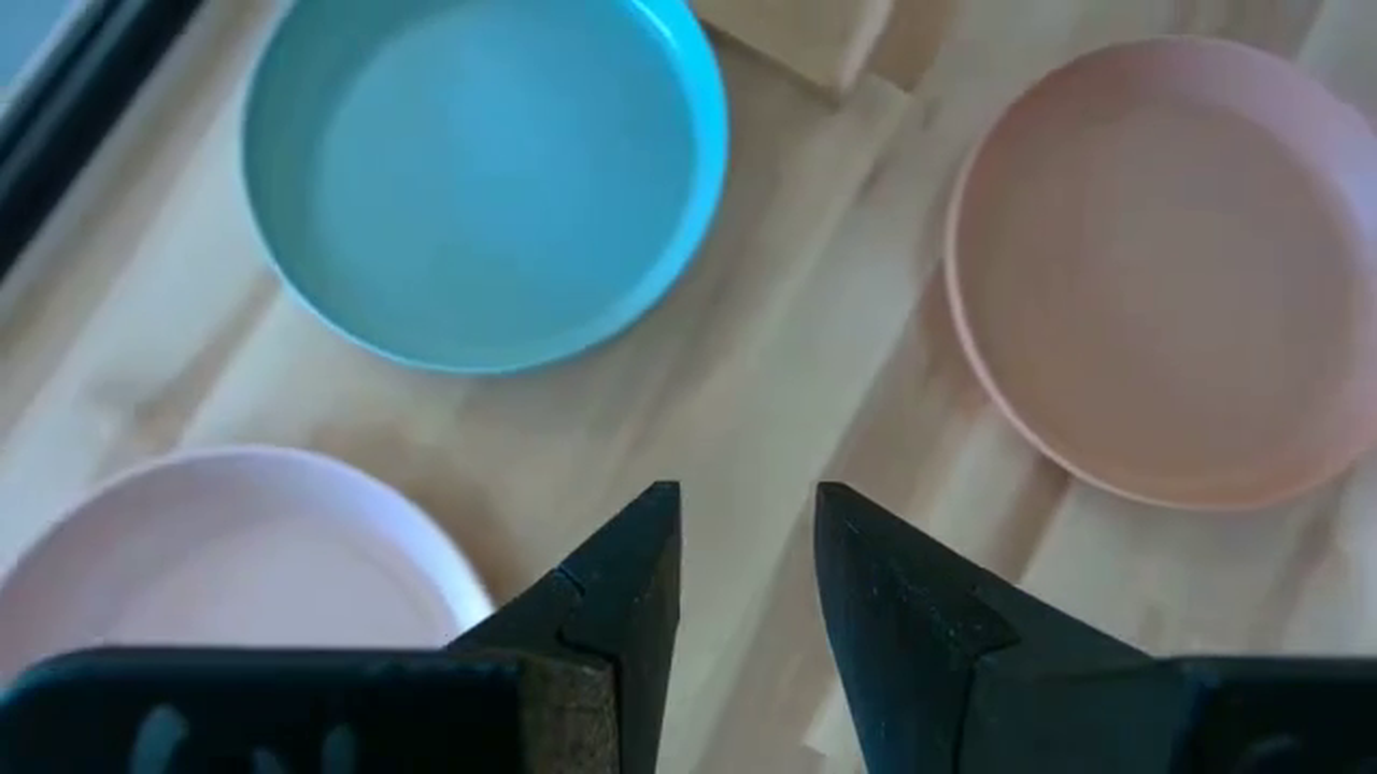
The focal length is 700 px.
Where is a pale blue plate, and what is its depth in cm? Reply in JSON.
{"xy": [485, 136], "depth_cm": 28.5}
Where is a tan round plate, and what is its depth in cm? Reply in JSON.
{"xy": [1165, 207], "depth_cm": 28.8}
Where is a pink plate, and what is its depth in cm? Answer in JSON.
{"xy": [242, 547], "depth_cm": 26.8}
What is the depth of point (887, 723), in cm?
7.8
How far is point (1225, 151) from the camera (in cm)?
29.1
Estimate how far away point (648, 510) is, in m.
0.09
